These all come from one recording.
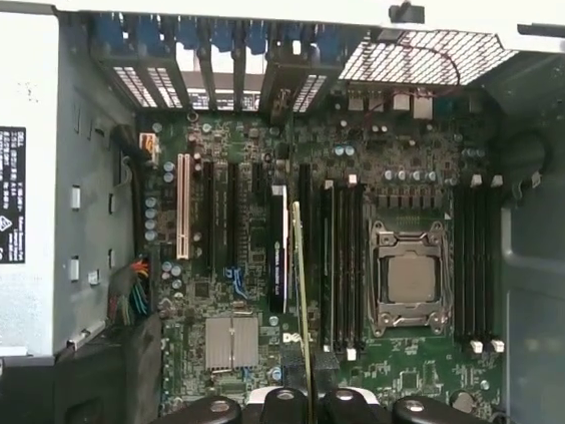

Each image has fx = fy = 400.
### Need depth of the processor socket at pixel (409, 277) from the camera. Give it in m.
0.351

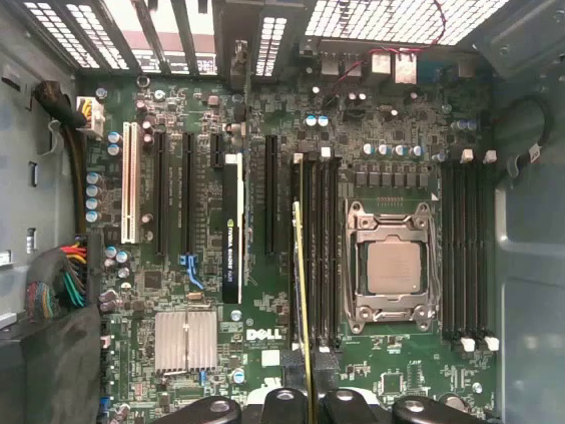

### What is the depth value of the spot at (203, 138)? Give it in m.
0.303

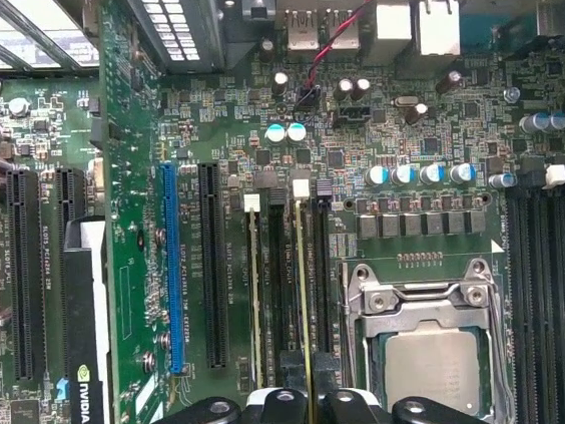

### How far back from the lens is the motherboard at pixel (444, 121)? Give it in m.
0.190

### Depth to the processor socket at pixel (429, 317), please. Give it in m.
0.180

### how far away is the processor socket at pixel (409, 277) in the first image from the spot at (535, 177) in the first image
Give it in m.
0.133

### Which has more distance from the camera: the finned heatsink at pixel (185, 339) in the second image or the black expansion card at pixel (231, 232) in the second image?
finned heatsink

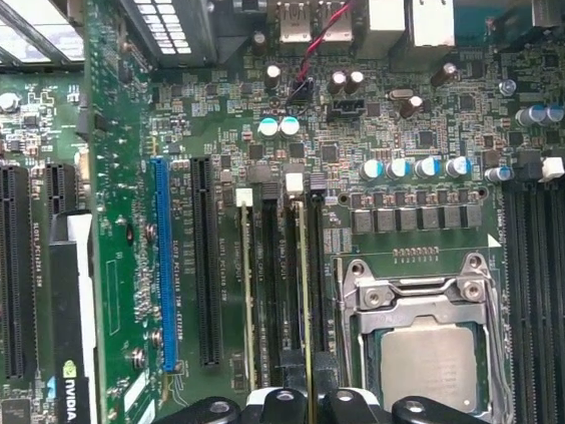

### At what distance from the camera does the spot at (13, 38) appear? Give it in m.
0.152

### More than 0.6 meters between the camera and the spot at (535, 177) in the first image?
No.

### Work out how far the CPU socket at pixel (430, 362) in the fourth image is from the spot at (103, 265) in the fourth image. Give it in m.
0.144

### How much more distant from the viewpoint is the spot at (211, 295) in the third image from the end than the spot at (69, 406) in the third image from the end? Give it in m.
0.083

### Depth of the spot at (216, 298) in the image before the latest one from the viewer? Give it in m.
0.174

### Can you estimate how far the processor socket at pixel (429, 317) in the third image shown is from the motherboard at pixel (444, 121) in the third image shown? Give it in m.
0.092

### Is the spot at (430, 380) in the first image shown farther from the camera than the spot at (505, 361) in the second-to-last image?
Yes.

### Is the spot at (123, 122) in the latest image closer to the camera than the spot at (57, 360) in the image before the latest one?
Yes.

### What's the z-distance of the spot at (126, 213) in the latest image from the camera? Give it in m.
0.129

